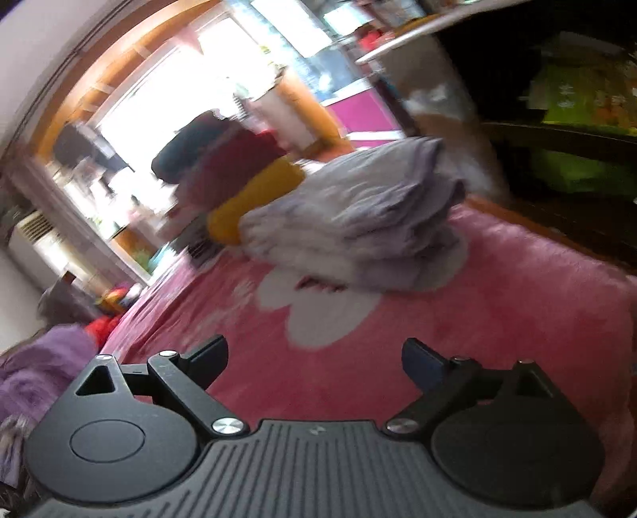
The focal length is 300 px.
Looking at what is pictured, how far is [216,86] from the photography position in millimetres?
2698

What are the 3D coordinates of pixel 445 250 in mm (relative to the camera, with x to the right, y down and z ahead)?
(89, -14, 191)

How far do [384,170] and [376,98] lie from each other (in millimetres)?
1418

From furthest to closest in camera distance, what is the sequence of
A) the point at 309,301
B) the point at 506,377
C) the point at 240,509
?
the point at 309,301 > the point at 506,377 > the point at 240,509

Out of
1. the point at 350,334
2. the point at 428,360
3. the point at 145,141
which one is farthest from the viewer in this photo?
the point at 145,141

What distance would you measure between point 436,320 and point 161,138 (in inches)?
139.32

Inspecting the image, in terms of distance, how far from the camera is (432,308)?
161mm

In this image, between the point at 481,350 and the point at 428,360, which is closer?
the point at 428,360

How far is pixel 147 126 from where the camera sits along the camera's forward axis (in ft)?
8.718

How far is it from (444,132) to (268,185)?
0.687 meters

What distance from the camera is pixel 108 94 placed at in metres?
2.232

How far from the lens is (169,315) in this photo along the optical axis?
18.94 inches

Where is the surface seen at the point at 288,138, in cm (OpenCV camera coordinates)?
(-32.9, -148.5, 308.5)

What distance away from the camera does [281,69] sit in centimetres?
219.4

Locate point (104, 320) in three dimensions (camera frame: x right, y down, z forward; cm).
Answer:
(-103.4, 24.2, 115.2)

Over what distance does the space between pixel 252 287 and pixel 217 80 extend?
3.331 metres

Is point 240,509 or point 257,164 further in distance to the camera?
point 257,164

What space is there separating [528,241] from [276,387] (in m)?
0.193

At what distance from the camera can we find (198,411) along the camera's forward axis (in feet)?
0.198

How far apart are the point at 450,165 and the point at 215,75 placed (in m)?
2.935

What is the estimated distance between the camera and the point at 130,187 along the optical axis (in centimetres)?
278.2

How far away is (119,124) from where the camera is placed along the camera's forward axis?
251.8cm
